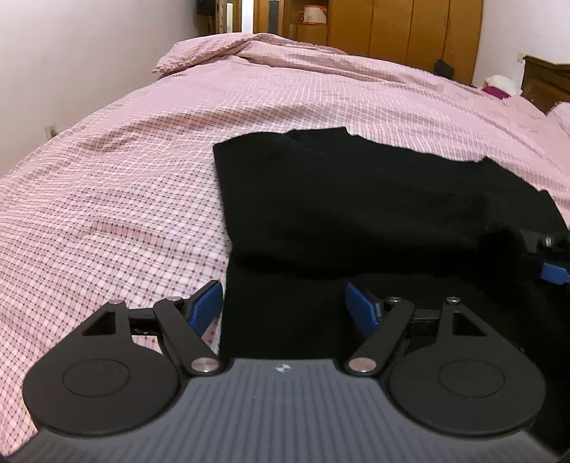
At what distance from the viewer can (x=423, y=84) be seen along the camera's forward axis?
793 mm

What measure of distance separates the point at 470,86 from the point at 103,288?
3.29 m

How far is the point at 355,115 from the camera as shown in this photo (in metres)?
0.41

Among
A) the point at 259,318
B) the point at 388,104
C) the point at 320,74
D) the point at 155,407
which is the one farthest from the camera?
the point at 320,74

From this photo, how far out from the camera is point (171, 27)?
182.0 cm

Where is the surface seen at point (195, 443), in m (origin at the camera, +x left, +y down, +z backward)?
(0.017, 0.041, -0.036)

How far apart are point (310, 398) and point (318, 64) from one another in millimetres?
966

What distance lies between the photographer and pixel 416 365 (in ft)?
0.18

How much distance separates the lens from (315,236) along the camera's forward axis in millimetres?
170

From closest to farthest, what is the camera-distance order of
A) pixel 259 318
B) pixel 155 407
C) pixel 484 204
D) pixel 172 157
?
1. pixel 155 407
2. pixel 259 318
3. pixel 484 204
4. pixel 172 157

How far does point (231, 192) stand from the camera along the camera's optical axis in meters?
0.21

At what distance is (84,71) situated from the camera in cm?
111.6

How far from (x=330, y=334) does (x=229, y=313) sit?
0.187 ft

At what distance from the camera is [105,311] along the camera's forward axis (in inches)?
3.21

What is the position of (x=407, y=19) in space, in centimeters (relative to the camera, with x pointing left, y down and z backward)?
(-120.7, -202.6, -183.3)

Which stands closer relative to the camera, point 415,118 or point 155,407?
point 155,407

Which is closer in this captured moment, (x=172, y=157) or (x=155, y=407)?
(x=155, y=407)

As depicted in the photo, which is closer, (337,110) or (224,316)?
(224,316)

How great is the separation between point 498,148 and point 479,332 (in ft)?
1.73

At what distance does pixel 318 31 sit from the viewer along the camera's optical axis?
2192 mm

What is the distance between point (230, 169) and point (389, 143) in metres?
0.24

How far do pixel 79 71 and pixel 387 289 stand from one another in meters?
1.89

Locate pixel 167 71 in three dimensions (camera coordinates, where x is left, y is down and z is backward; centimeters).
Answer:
(42.0, -55.2, -78.2)
